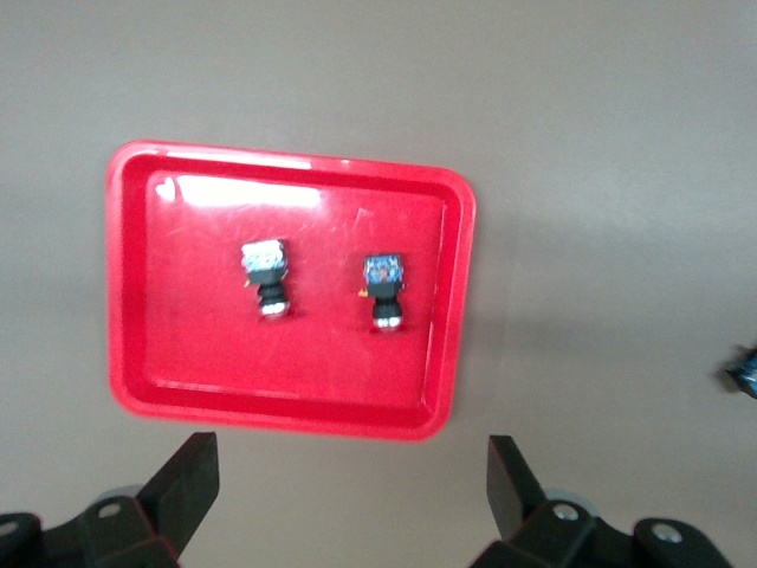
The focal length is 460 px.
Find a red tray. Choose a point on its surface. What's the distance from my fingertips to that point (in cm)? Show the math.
Where the fingertips would meet: pixel (353, 462), depth: about 16.4 cm
Red tray: pixel (195, 354), depth: about 46.3 cm
Forward = object depth - fingertip depth = 46.3 - 16.4 = 29.9 cm
Right of the fingertips: about -17.9 cm
Down from the fingertips: about 0.4 cm
Total distance = sqrt(forward^2 + right^2 + down^2) = sqrt(29.9^2 + (-17.9)^2 + 0.4^2) = 34.9 cm
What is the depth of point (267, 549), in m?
0.504
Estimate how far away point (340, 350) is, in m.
0.465
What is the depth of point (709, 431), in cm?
48.8
